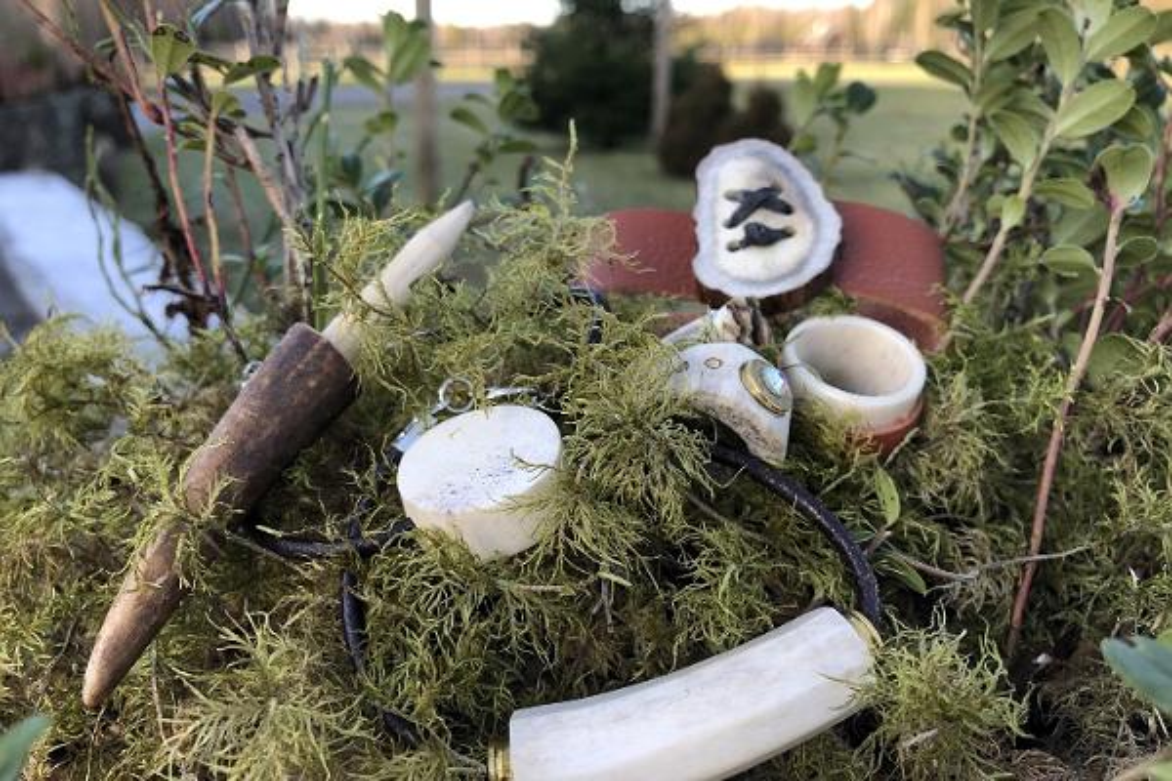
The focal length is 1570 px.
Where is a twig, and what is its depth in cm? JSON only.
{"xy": [1061, 426], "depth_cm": 34.7}
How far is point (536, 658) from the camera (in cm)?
33.0
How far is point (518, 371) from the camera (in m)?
0.346
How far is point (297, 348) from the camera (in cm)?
32.8
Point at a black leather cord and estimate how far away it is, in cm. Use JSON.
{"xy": [817, 518], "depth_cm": 31.7}
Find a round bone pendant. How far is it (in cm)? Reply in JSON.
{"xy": [483, 477], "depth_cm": 30.7}
